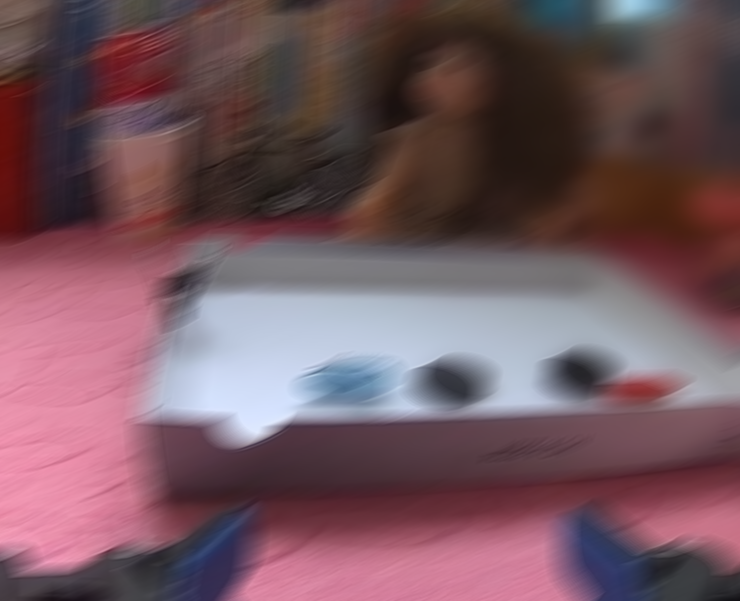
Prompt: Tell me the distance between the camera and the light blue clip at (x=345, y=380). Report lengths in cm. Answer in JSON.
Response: {"answer_cm": 28.6}

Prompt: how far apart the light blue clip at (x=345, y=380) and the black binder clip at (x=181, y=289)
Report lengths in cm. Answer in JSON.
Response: {"answer_cm": 10.1}

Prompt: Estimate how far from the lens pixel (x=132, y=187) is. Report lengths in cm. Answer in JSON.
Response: {"answer_cm": 49.3}

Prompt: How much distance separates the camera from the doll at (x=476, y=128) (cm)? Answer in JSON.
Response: {"answer_cm": 50.6}

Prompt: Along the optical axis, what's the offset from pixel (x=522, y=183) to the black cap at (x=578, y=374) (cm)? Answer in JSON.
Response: {"answer_cm": -18.5}

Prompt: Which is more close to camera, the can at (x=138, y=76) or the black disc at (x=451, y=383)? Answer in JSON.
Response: {"answer": "black disc"}

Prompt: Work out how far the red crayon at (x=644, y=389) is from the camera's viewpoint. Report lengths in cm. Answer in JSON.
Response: {"answer_cm": 31.2}

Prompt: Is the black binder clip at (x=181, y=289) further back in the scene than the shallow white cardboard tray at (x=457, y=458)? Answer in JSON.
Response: {"answer": true}

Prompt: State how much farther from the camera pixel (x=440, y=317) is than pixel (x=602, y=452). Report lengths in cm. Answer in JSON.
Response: {"answer_cm": 15.4}

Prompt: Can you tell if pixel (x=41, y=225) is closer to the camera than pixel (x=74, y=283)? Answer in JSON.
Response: {"answer": false}

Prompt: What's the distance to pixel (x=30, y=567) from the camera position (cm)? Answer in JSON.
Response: {"answer_cm": 17.3}

